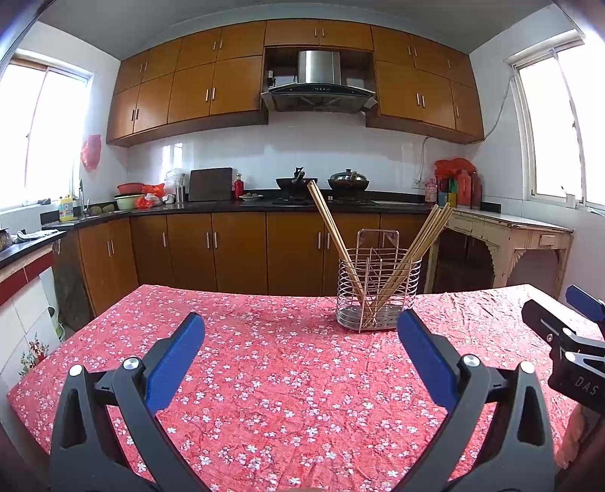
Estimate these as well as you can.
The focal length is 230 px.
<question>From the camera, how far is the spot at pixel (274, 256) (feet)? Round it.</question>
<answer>Around 5 feet.</answer>
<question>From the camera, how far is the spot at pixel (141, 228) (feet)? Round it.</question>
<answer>Around 5 feet.</answer>
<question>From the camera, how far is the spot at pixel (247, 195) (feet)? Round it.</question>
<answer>Around 6 feet.</answer>
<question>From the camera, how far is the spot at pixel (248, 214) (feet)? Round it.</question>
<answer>Around 5 feet.</answer>
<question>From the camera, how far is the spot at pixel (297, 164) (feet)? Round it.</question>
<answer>Around 6 feet.</answer>
